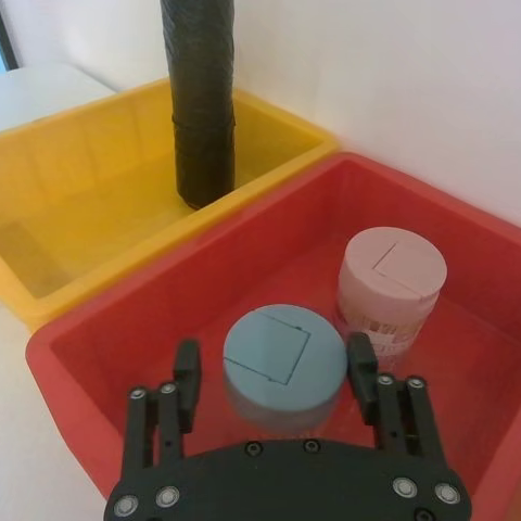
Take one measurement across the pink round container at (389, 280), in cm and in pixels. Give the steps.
Real span ~ 4.8 cm
Opposite edges: (341, 266), (427, 317)
Span in pixels = sqrt((427 - 341)**2 + (317 - 266)**2) = 100 px
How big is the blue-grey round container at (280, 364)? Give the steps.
Real span ~ 5.0 cm
Opposite edges: (267, 428), (298, 306)
Span in pixels = sqrt((298 - 267)**2 + (428 - 306)**2) = 126 px
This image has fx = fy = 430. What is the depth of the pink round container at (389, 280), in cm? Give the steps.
Depth = focal length * real span / span in pixels = 430 * 4.8 / 100 = 20.6 cm
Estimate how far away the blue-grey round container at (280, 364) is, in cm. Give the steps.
Depth = focal length * real span / span in pixels = 430 * 5.0 / 126 = 17.1 cm
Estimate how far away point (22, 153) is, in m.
0.31
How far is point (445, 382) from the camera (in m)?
0.24
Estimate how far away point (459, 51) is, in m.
0.23
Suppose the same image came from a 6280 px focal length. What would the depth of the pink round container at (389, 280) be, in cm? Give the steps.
Depth = focal length * real span / span in pixels = 6280 * 4.8 / 100 = 301.4 cm
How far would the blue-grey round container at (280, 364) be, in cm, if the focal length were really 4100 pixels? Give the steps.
Depth = focal length * real span / span in pixels = 4100 * 5.0 / 126 = 162.7 cm
